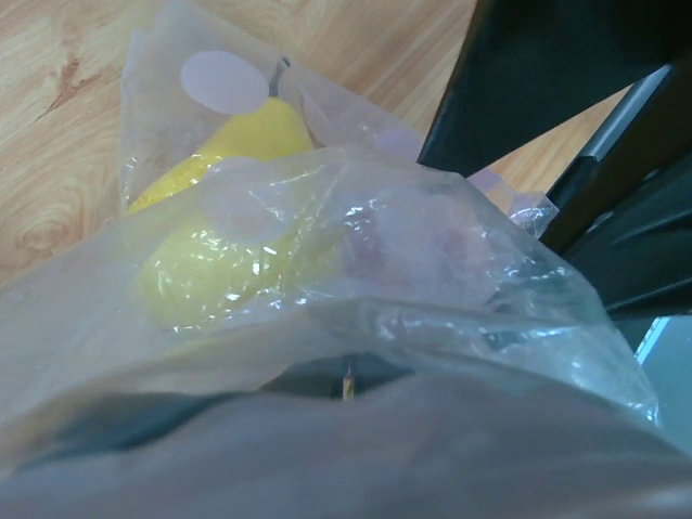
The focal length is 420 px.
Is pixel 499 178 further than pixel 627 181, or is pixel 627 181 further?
pixel 499 178

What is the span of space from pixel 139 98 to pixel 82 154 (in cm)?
3.3

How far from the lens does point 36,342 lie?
0.556 ft

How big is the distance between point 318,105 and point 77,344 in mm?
150

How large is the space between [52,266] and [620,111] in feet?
1.101

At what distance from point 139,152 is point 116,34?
5.0 cm

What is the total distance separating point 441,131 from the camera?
4.85 inches

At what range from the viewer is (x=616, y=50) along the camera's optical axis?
0.334 feet

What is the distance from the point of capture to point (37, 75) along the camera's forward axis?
0.169m

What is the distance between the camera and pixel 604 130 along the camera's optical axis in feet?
0.894

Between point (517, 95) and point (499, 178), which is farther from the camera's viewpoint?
point (499, 178)

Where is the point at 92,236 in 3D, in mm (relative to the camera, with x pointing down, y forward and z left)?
(-9, 175, 105)

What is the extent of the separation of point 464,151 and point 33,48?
173 mm

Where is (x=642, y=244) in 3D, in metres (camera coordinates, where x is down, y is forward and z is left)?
(-0.003, 0.076, -0.055)

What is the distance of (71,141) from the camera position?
0.173 meters

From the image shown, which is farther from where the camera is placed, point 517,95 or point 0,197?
point 0,197

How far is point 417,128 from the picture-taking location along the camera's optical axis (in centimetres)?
22.7

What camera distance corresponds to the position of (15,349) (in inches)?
6.59

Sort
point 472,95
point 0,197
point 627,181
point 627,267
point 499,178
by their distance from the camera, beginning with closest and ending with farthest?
point 627,181
point 627,267
point 472,95
point 0,197
point 499,178

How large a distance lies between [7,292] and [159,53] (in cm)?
11.6

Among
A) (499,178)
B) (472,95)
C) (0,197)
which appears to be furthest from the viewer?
(499,178)

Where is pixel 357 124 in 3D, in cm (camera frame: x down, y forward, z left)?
(-6.9, 21.6, -0.6)

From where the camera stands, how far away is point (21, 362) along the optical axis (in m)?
0.168
